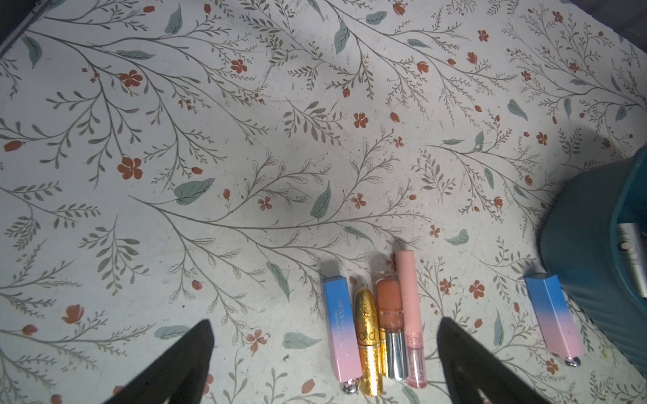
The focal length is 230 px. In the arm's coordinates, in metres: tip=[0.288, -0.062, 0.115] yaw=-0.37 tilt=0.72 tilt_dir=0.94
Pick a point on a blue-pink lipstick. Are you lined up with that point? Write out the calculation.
Blue-pink lipstick: at (555, 315)
Spot straight below the gripper: (297, 292)
Error right in the image: about 0.245 m
Error up in the image: about -0.025 m
Image right, in the arm's axes = (cos(yaw), sin(yaw)) = (cos(-0.37), sin(-0.37)) = (0.932, -0.362)
Image up, in the arm's axes = (-sin(yaw), cos(yaw)) = (0.362, 0.932)
Move = error right * image right + error up * image up = 0.245 * (0.932, -0.362) + (-0.025) * (0.362, 0.932) = (0.219, -0.112) m
Goal = tip + move = (0.288, -0.062) + (0.219, -0.112) = (0.507, -0.174) m
Length of the move = sqrt(0.219^2 + (-0.112)^2) = 0.246 m
Lined up (within 0.02 m)? 0.246 >= 0.02, so no
